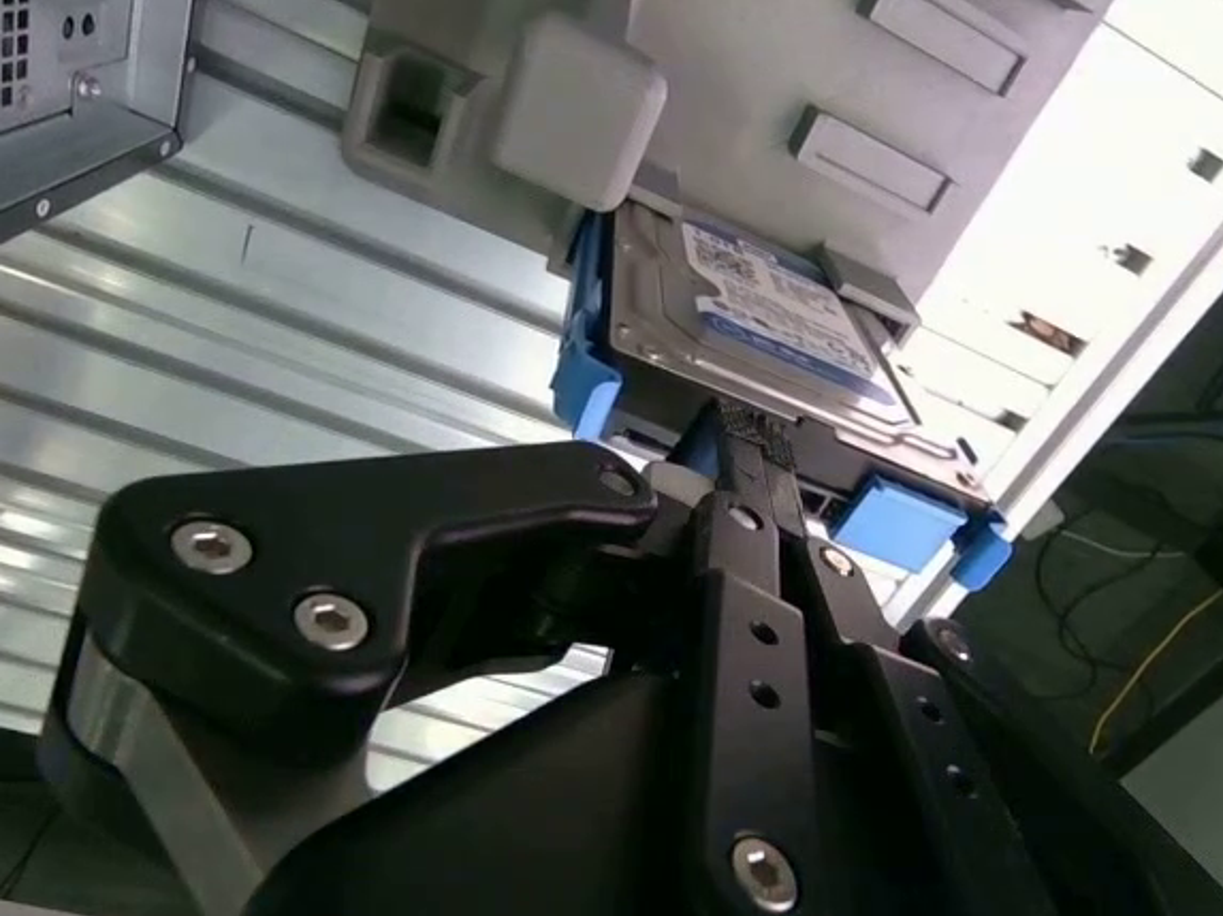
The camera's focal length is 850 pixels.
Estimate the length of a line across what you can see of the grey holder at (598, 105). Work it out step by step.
Real size ≈ 23.3 cm
Edge pixels: (351, 164), (1006, 164)
Size in pixels = 1006 − 351 = 655 px
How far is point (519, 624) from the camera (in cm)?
10.5
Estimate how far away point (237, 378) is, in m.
0.346
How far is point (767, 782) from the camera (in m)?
0.072
